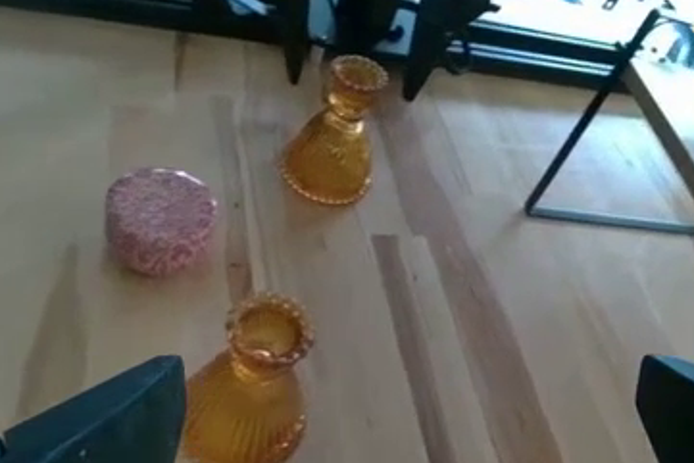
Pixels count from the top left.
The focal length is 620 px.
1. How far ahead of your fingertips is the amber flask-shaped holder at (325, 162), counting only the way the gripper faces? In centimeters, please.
Roughly 34.8 centimeters.
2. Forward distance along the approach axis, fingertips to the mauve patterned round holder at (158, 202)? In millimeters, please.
Something like 257 millimeters.
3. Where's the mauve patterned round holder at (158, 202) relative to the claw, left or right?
From what I can see, left.
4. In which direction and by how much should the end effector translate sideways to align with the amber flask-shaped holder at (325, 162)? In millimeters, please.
My estimate is 39 millimeters left.
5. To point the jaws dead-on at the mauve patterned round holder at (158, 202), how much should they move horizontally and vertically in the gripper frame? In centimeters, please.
Move the gripper 13.2 centimeters left and 3.3 centimeters down.
